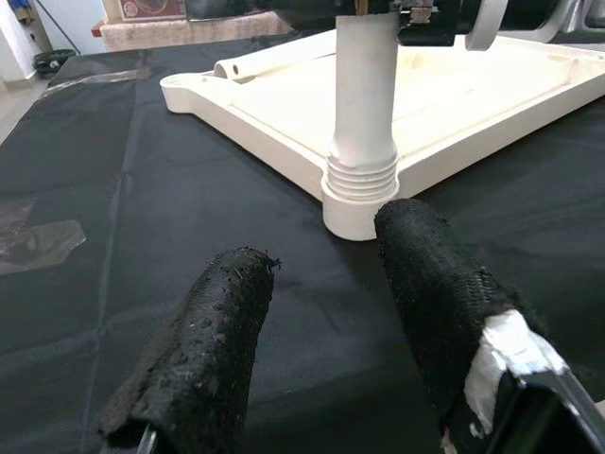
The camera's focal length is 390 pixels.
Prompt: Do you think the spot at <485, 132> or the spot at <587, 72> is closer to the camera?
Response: spot at <485, 132>

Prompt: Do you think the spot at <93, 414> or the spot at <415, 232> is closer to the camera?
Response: spot at <415, 232>

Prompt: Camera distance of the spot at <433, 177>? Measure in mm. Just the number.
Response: 306

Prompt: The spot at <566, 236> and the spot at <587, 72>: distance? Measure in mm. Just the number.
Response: 249

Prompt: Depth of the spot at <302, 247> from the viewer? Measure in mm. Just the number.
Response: 275

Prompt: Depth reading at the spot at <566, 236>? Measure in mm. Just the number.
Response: 272

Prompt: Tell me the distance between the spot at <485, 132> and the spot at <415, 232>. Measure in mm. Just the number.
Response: 288

